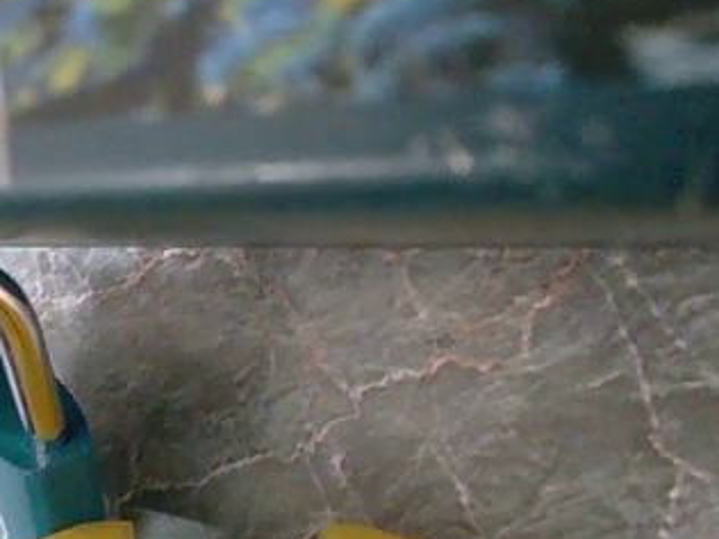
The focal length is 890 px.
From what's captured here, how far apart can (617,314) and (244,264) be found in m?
0.041

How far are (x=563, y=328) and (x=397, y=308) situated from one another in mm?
17

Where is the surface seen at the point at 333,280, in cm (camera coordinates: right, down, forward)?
(-0.3, 0.1, 10.2)

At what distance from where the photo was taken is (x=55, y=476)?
83mm

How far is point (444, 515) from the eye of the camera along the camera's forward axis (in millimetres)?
98

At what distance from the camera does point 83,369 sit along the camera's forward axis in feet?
0.369

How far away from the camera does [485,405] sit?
0.318 feet

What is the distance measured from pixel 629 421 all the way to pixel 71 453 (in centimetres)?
5.5

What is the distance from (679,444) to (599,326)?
0.013 metres

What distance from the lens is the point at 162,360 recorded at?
10.9cm

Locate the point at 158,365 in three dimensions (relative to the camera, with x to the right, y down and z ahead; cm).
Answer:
(-2.5, 1.2, 10.9)

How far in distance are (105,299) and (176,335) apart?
0.037 feet

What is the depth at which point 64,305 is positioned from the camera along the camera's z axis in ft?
0.373

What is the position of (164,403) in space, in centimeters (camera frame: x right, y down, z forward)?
(-2.4, 1.7, 10.9)

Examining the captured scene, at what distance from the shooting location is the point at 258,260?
10.5 cm

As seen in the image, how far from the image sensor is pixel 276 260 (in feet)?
0.342

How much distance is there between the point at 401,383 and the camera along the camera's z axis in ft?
0.327
